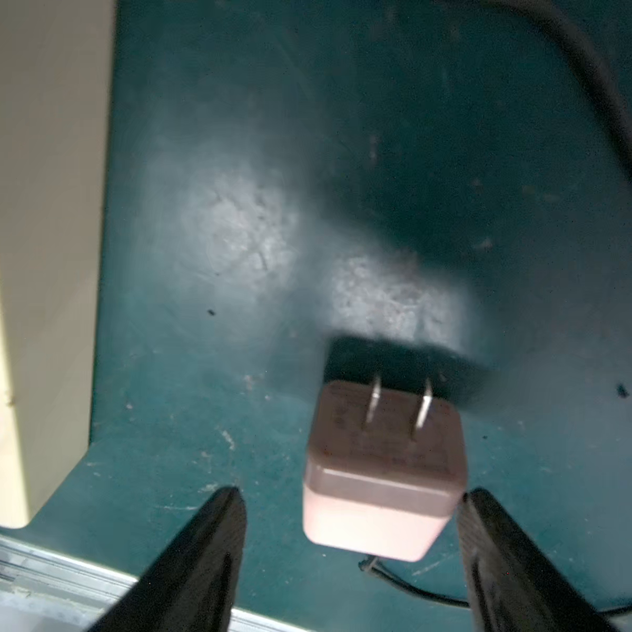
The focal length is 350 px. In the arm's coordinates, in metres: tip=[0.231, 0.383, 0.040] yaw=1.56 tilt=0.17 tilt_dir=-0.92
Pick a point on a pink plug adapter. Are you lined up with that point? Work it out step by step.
Pink plug adapter: at (382, 470)
Going straight down, the gripper lands at: (347, 510)
Gap right in the picture ≈ 0.008 m
Gap up in the picture ≈ 0.016 m
Picture right, in the arm's axes = (cos(yaw), sin(yaw)) = (cos(1.56), sin(1.56)) = (0.011, 1.000)
Picture up, in the arm's axes = (-sin(yaw), cos(yaw)) = (-1.000, 0.011)
Move = gap right × picture right + gap up × picture up = 0.008 × (0.011, 1.000) + 0.016 × (-1.000, 0.011) = (-0.016, 0.008) m
Goal = tip + move = (0.231, 0.383) + (-0.016, 0.008) = (0.215, 0.391) m
Length of the move = √((-0.016)² + 0.008²) = 0.018 m
Lined up (within 0.02 m)? 0.018 < 0.02, so yes
